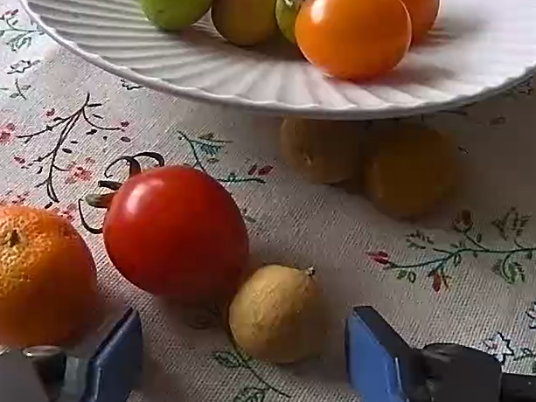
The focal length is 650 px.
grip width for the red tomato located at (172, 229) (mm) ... 36
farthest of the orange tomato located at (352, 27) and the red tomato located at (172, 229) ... orange tomato
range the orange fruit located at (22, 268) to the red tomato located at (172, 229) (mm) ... 37
